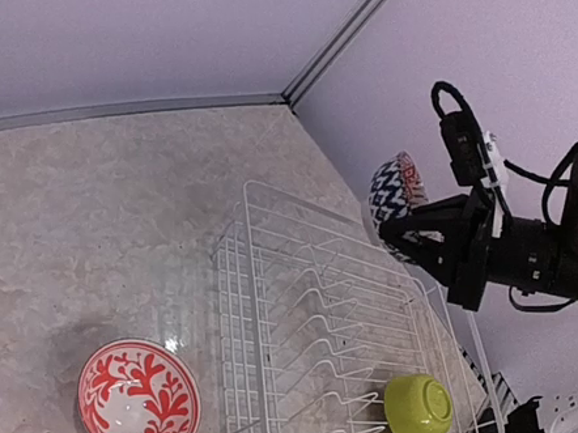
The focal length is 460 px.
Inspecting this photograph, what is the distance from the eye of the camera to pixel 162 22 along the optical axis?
23.10 inches

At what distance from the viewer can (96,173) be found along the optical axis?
0.544 meters

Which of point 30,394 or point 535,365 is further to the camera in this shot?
point 535,365

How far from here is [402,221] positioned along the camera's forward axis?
38.6cm

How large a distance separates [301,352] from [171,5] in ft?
1.610

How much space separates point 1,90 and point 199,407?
450 millimetres

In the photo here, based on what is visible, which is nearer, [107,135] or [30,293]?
[30,293]

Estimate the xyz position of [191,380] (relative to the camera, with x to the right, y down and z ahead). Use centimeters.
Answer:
(-8.7, 14.8, 39.5)

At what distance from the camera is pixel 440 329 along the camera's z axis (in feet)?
2.639

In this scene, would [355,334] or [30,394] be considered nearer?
[30,394]

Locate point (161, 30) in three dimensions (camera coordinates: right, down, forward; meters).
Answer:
(-0.174, -0.263, 0.598)

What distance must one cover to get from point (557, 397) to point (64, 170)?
30.20 inches

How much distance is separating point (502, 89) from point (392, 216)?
503 millimetres

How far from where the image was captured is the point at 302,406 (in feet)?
1.722

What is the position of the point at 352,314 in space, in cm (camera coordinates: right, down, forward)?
(9.6, 14.6, 67.9)

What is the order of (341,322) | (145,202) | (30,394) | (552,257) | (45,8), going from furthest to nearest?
1. (341,322)
2. (145,202)
3. (45,8)
4. (30,394)
5. (552,257)

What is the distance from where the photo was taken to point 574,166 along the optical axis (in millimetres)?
286

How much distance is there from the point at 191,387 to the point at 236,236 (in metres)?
0.269

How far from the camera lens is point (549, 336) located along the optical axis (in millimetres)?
774

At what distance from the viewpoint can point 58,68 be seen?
52.9 centimetres

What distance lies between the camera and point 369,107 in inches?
35.90

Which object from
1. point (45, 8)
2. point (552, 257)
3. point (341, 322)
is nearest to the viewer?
point (552, 257)

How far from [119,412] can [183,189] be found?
1.063 ft
